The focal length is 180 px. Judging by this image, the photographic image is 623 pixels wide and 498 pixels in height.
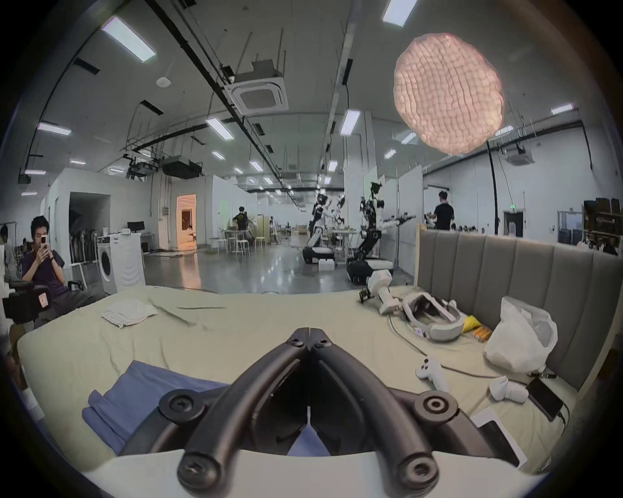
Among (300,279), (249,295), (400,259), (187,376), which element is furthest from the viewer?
(400,259)

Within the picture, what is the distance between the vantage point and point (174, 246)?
599.6 centimetres

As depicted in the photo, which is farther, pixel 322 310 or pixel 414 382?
pixel 322 310

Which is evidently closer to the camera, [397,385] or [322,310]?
[397,385]

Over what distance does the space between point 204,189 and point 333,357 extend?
7.66m

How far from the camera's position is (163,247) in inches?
219.72

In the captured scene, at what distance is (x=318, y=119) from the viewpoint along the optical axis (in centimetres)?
535.3

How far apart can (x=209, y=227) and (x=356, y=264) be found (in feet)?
19.32

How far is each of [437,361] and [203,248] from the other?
285.65 inches

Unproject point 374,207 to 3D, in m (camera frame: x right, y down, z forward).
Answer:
(0.874, -0.582, 2.410)

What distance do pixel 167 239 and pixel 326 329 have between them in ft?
25.44

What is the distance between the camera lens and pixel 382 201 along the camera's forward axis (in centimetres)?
233.7

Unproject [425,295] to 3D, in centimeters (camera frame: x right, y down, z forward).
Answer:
(46.0, 18.7, 64.1)

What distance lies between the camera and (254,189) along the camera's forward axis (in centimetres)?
699.6

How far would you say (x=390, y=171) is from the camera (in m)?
6.38

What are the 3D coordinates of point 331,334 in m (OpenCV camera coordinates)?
(0.069, 0.295, 0.593)

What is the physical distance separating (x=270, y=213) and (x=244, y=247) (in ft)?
5.99

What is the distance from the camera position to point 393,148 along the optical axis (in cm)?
597.6

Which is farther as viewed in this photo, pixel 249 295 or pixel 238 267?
pixel 238 267

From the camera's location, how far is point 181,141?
4.97 metres

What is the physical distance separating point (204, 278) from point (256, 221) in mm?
4093

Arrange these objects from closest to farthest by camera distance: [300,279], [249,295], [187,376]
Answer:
[187,376], [249,295], [300,279]

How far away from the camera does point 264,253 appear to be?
5.23 metres
